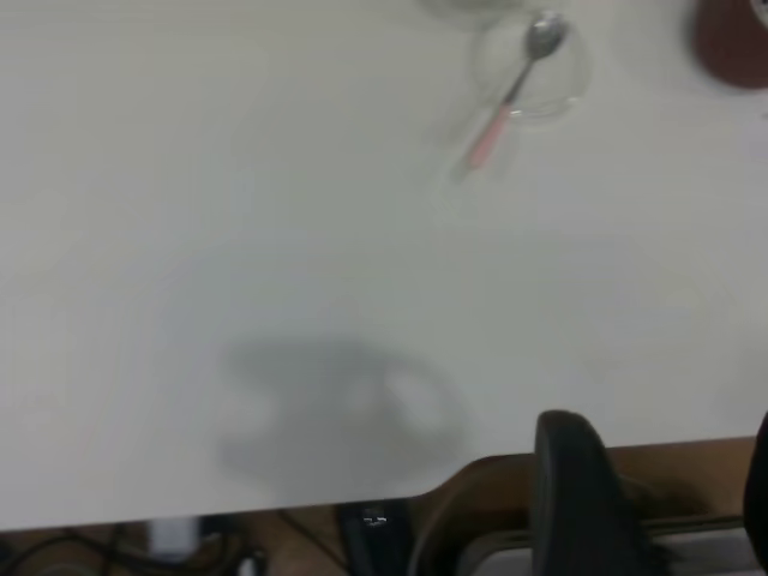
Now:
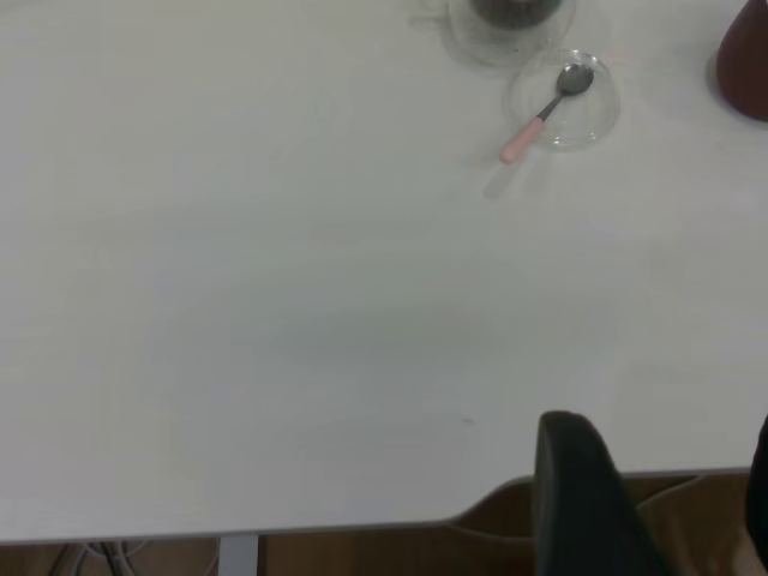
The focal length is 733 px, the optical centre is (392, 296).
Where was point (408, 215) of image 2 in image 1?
[377, 204]
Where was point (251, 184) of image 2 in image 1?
[215, 172]
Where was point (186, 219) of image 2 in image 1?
[154, 215]
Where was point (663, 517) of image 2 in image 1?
hidden
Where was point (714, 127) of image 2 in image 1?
[684, 91]
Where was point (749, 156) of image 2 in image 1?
[714, 125]
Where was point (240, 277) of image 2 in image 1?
[217, 278]
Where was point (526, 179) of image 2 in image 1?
[493, 158]
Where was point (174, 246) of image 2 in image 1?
[147, 246]
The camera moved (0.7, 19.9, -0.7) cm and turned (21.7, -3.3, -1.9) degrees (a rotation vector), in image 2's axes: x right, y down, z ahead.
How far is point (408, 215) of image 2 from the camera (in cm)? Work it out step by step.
In image 1: (377, 204)
Lens distortion: small
With the camera's turn undone = (377, 204) rotated by (-21.7, 3.3, 1.9) degrees = (418, 487)
Shift in y = 487 - 215 = 272 px
Pixels from centre = 487 - 296 = 191 px
Depth = (focal length * move down - pixels from centre * move ahead) / shift = (733 * 19.9 - 191 * (-0.7)) / 272 = (14586.7 - (-133.7)) / 272 = 14720.4 / 272 = 54.1 cm
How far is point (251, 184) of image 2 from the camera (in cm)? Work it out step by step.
In image 1: (215, 172)
Lens distortion: small
With the camera's turn undone = (215, 172) rotated by (-21.7, 3.3, 1.9) degrees = (258, 448)
Shift in y = 448 - 184 = 264 px
Pixels from centre = 448 - 296 = 152 px
Depth = (focal length * move down - pixels from centre * move ahead) / shift = (733 * 19.9 - 152 * (-0.7)) / 264 = (14586.7 - (-106.4)) / 264 = 14693.1 / 264 = 55.7 cm
